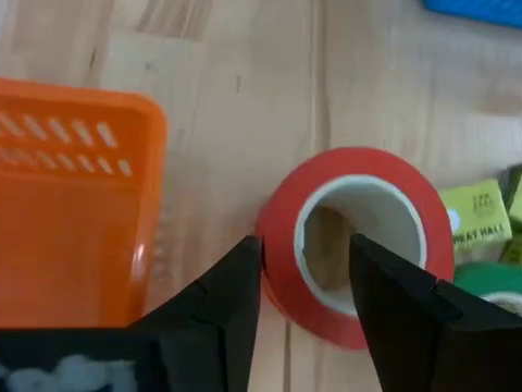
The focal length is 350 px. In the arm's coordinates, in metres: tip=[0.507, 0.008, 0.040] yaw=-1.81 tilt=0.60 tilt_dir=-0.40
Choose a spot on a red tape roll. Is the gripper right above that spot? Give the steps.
Red tape roll: pixel (302, 187)
Going straight down, the gripper lands at: (314, 256)
Error right in the picture ≈ -0.005 m
Error up in the picture ≈ 0.019 m
Picture right, in the arm's axes = (cos(yaw), sin(yaw)) = (cos(-1.81), sin(-1.81)) = (-0.237, -0.972)
Picture up, in the arm's axes = (-sin(yaw), cos(yaw)) = (0.972, -0.237)
Move = error right × picture right + error up × picture up = -0.005 × (-0.237, -0.972) + 0.019 × (0.972, -0.237) = (0.020, 0.000) m
Target = tip + move = (0.507, 0.008) + (0.020, 0.000) = (0.527, 0.008) m
Distance to move = √(0.020² + 0.000²) = 0.02000 m
Lined up (within 0.02 m)? 0.02000 ≥ 0.02, so no
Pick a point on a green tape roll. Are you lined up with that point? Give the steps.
Green tape roll: pixel (520, 288)
Going straight down, the gripper lands at: (314, 256)
Error right in the picture ≈ 0.088 m
Error up in the picture ≈ -0.010 m
Picture right, in the arm's axes = (cos(yaw), sin(yaw)) = (cos(-1.81), sin(-1.81)) = (-0.237, -0.972)
Picture up, in the arm's axes = (-sin(yaw), cos(yaw)) = (0.972, -0.237)
Move = error right × picture right + error up × picture up = 0.088 × (-0.237, -0.972) + (-0.010) × (0.972, -0.237) = (-0.031, -0.083) m
Target = tip + move = (0.507, 0.008) + (-0.031, -0.083) = (0.476, -0.075) m
Distance to move = √((-0.031)² + (-0.083)²) = 0.089 m
Lined up (within 0.02 m)? 0.089 ≥ 0.02, so no
